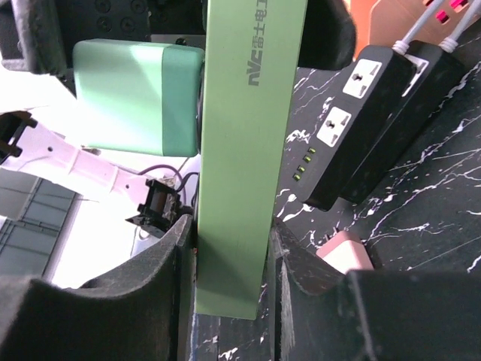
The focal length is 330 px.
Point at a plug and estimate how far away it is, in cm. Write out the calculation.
Position in the image: (138, 98)
Endpoints: (133, 152), (139, 42)
Apparent size = √((139 - 133)² + (152 - 42)²) = 110 px
True size ≈ 4.2 cm
Distance = focal length × true size / apparent size = 330 × 4.2 / 110 = 12.6 cm
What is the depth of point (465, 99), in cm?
27.7
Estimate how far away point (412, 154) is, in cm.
30.3
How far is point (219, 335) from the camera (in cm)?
46.2
